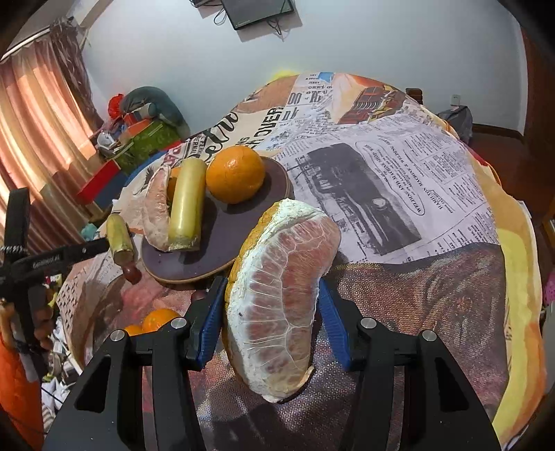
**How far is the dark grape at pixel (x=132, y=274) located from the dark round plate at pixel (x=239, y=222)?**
14.0 centimetres

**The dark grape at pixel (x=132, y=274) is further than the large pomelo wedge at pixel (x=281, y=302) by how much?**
10.2 centimetres

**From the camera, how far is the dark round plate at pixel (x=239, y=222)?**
21.7 centimetres

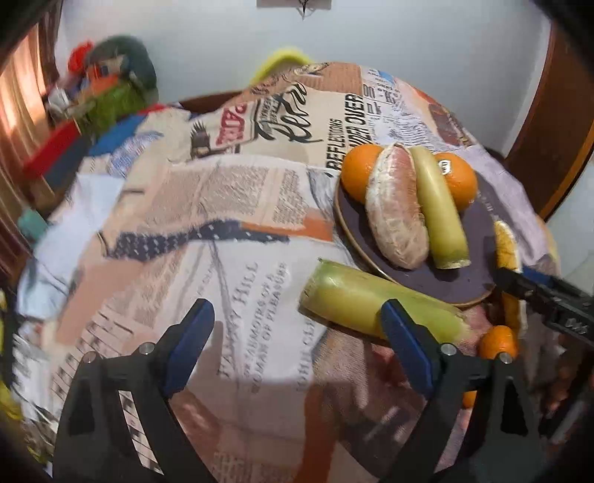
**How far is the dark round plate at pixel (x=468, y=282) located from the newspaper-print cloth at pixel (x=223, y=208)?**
23.1 centimetres

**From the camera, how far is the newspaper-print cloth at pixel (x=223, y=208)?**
19.4 centimetres

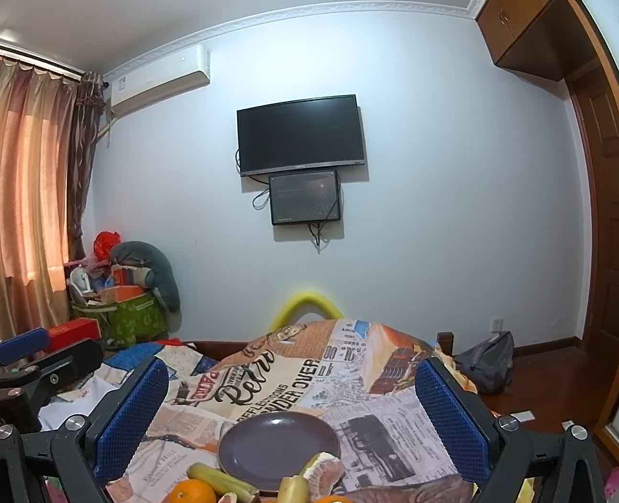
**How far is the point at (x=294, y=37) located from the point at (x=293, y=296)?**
174.9 centimetres

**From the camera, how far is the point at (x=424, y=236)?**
164.9 centimetres

